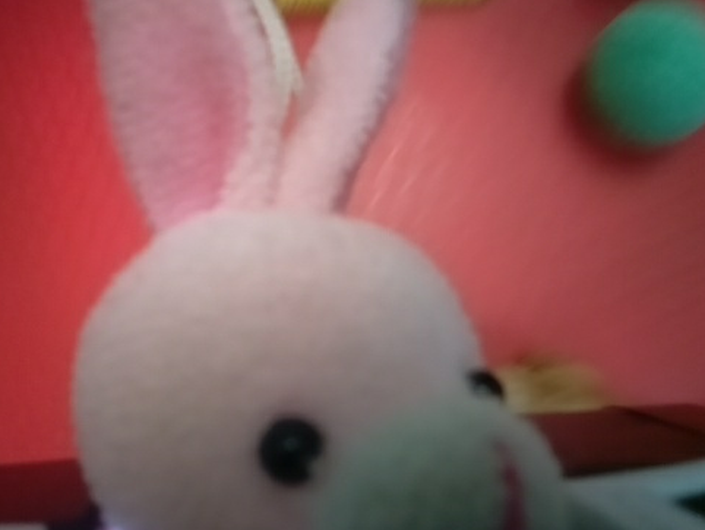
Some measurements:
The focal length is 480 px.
[request] how far away is the teal ball at (660, 69) from the camera in this shot
Use a full sentence.
[reply] The teal ball at (660, 69) lies at roughly 136 mm from the camera.
[request] How far away from the viewer does pixel (63, 357) sit? Use a full sentence.
[reply] Pixel (63, 357) has a depth from the camera of 160 mm.
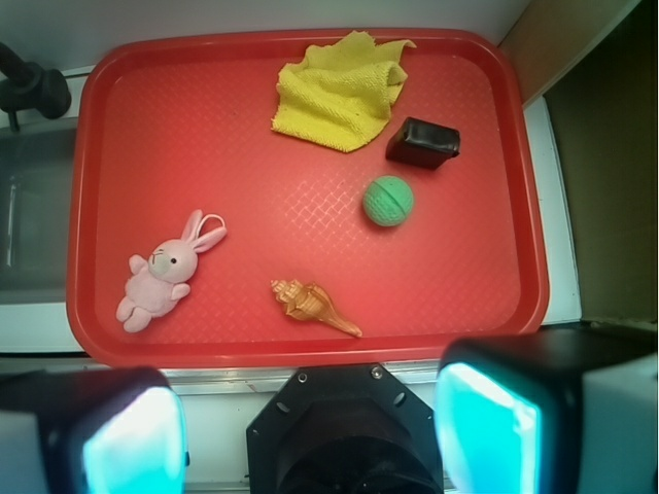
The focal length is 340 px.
[request] how far away is the black block at (422, 142) from the camera in this shot
Use a full sentence.
[reply] The black block at (422, 142) lies at roughly 277 mm from the camera.
[request] How far away from the viewer does the red tray at (103, 124) sit? Use a full sentence.
[reply] The red tray at (103, 124) has a depth from the camera of 302 mm.
